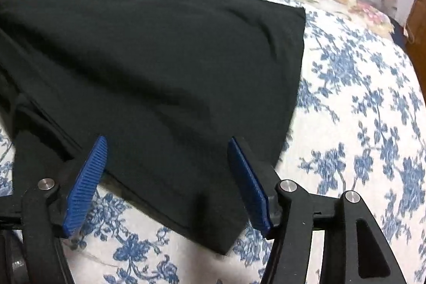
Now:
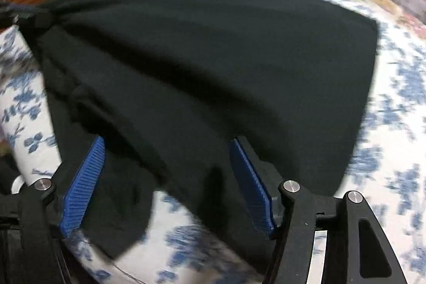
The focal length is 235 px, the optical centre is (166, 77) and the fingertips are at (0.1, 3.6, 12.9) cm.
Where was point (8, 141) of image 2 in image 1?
out of view
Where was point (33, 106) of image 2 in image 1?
out of view
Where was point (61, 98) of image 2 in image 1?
[6, 101]
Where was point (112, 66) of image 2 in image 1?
[52, 68]
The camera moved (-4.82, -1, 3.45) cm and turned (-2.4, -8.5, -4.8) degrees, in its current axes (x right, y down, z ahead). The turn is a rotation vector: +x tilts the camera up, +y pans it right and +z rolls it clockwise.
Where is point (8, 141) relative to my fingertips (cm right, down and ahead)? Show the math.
Match in image 1: out of view, so can't triangulate
Depth: about 16.8 cm
Right of the camera: about -14.0 cm
Down from the camera: about 5.7 cm
From the fingertips = (right, down, depth) - fingertips = (-14.0, 5.7, 16.8) - (0.1, 3.6, 12.9) = (-14.1, 2.1, 3.9) cm
Between the fingers? no
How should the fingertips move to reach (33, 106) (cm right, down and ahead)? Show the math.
Match in image 1: out of view, so can't triangulate
Depth: about 18.7 cm
Right of the camera: about -12.0 cm
Down from the camera: about 2.7 cm
From the fingertips = (right, down, depth) - fingertips = (-12.0, 2.7, 18.7) - (0.1, 3.6, 12.9) = (-12.1, -0.9, 5.8) cm
Between the fingers? no
